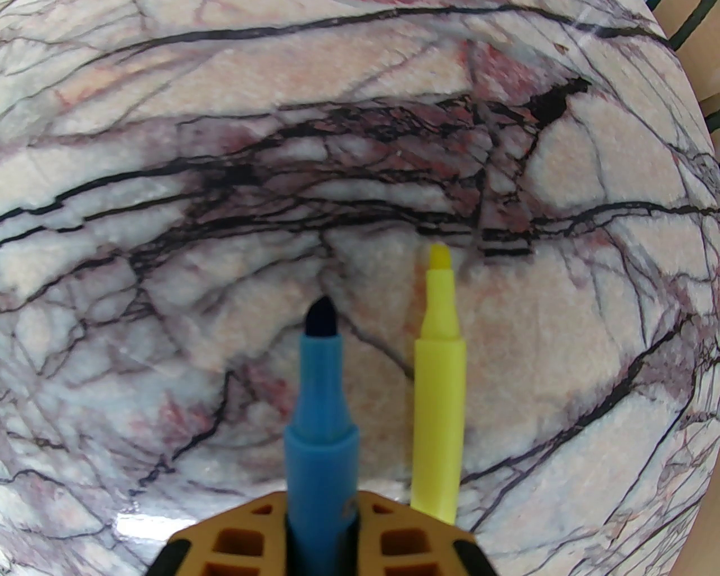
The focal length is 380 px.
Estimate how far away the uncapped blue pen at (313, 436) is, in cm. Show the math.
Actual size: about 1.4 cm
Opposite edges: (284, 436), (358, 436)
Size in pixels = 358 - 284 = 74 px
Distance from the camera = focal length * actual size / size in pixels = 380 * 1.4 / 74 = 7.2 cm
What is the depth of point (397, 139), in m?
0.111
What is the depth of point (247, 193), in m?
0.109
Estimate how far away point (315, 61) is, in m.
0.110
